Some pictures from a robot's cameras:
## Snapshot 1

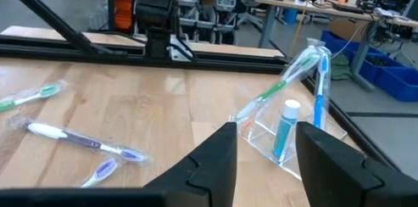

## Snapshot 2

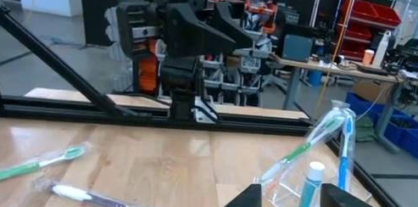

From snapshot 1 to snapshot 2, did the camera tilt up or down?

up

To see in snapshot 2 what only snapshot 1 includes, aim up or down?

down

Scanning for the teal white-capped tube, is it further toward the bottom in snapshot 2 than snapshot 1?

yes

